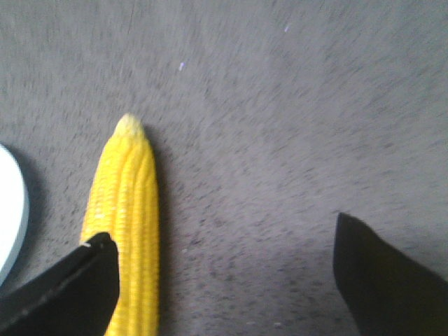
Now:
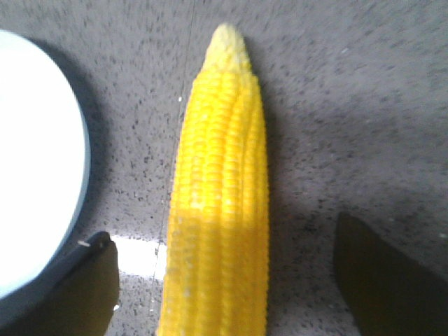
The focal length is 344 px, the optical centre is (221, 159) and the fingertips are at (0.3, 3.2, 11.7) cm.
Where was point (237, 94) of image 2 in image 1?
[131, 148]
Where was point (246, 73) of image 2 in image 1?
[139, 138]
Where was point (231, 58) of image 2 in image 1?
[129, 130]
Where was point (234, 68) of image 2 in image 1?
[130, 135]
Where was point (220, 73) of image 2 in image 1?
[120, 138]
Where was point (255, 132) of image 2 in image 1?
[145, 170]
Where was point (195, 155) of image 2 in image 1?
[100, 186]
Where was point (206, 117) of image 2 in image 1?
[109, 163]
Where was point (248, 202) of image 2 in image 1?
[137, 211]
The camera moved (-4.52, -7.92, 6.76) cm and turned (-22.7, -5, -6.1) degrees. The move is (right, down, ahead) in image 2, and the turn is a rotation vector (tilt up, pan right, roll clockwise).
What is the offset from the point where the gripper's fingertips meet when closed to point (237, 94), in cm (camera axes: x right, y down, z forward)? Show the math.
Match in image 1: (131, 148)
Lens distortion: small
Corrected for the turn = (131, 148) rotated by (22.7, 5, 6.1) degrees = (165, -5)
Parallax in y = -5 - 94 = -99 px
Pixels from centre = -5 - 159 = -164 px
Depth = (focal length × move down - pixels from centre × move ahead) / parallax = (344 × (-7.92) - (-164) × 6.76) / (-99) = (-2724.48 - (-1108.64)) / (-99) = -1615.84 / (-99) = 16.3 cm
Right of the camera = (x - centre x) × depth / focal length = (237 - 221) × 16.3 / 344 = 0.8 cm
Down from the camera = (y - centre y) × depth / focal length = (94 - 159) × 16.3 / 344 = -3.1 cm
From the fingertips = (right, down, depth) - fingertips = (0.8, -3.1, 16.3) - (0.3, 3.2, 11.7) = (0.5, -6.3, 4.6) cm
Between the fingers? no
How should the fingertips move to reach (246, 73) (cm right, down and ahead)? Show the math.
Match in image 1: (139, 138)
Lens distortion: small
Corrected for the turn = (139, 138) rotated by (22.7, 5, 6.1) degrees = (174, -17)
Parallax in y = -17 - 73 = -90 px
Pixels from centre = -17 - 159 = -176 px
Depth = (focal length × move down - pixels from centre × move ahead) / parallax = (344 × (-7.92) - (-176) × 6.76) / (-90) = (-2724.48 - (-1189.76)) / (-90) = -1534.72 / (-90) = 17.1 cm
Right of the camera = (x - centre x) × depth / focal length = (246 - 221) × 17.1 / 344 = 1.2 cm
Down from the camera = (y - centre y) × depth / focal length = (73 - 159) × 17.1 / 344 = -4.3 cm
From the fingertips = (right, down, depth) - fingertips = (1.2, -4.3, 17.1) - (0.3, 3.2, 11.7) = (0.9, -7.5, 5.4) cm
Between the fingers? no
